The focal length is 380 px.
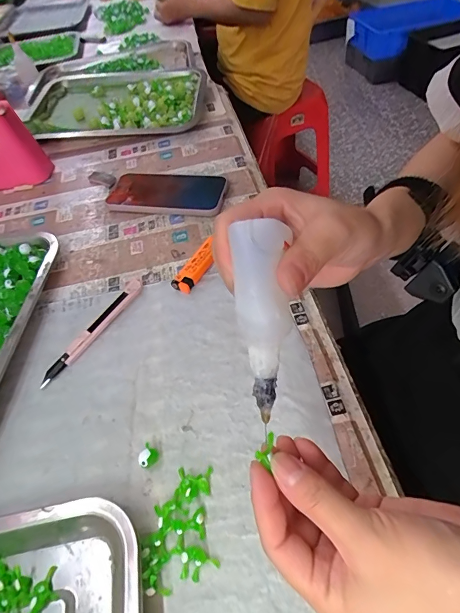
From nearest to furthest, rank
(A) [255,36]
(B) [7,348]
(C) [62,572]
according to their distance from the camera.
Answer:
1. (C) [62,572]
2. (B) [7,348]
3. (A) [255,36]

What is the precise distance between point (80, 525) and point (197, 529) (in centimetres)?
8.5

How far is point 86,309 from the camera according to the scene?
42.5 centimetres

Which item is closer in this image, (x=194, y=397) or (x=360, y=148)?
(x=194, y=397)

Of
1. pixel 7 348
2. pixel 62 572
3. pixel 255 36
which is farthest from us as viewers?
pixel 255 36

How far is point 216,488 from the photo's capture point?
0.956 ft

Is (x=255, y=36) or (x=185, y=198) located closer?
(x=185, y=198)

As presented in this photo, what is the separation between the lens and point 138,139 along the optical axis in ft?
2.068

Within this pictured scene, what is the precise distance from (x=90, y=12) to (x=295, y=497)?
1.448 metres

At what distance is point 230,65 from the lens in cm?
114.9

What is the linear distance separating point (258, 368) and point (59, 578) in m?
0.223

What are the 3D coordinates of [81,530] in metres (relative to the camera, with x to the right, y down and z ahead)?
(-0.108, 0.163, 0.278)

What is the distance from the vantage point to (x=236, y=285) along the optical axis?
18.5 centimetres

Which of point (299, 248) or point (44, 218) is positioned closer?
point (299, 248)

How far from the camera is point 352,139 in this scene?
2.147 metres

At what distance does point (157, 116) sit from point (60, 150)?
0.574ft

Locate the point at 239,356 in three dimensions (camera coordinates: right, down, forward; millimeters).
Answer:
(9, 47, 364)

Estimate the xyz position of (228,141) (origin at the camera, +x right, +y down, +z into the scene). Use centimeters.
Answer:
(-0.2, -26.4, 60.9)

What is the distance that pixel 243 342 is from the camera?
37.4 centimetres

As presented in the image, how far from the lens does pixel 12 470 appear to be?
1.049 feet

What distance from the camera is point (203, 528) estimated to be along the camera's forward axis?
0.898 ft

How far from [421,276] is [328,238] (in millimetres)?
134

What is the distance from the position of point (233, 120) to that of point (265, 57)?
550 millimetres
